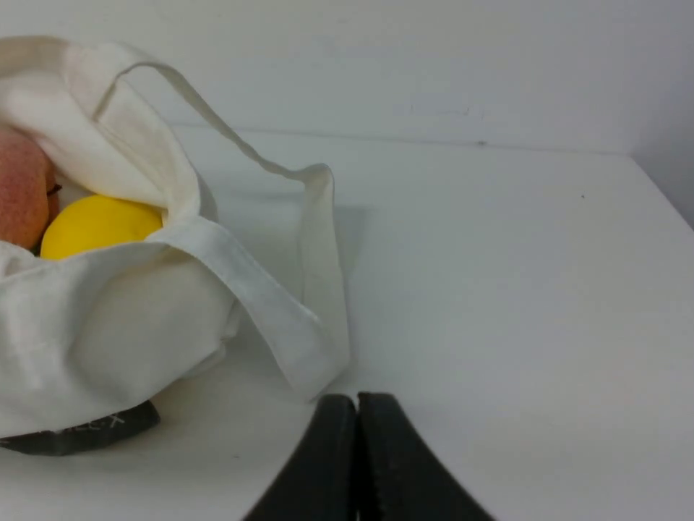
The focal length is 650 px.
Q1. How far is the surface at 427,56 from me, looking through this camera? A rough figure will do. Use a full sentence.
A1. The camera sees the surface at 427,56 at a depth of 554 millimeters.

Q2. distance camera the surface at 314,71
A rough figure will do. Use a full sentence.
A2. The distance between the lens and the surface at 314,71 is 558 millimeters.

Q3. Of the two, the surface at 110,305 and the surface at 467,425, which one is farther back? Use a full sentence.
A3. Between the surface at 467,425 and the surface at 110,305, the one that lies farther from the camera is the surface at 467,425.

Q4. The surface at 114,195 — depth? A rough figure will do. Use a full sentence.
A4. The range from the camera to the surface at 114,195 is 351 millimeters.

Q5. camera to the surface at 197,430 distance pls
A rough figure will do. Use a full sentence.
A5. From the lens, the surface at 197,430 is about 310 millimeters away.

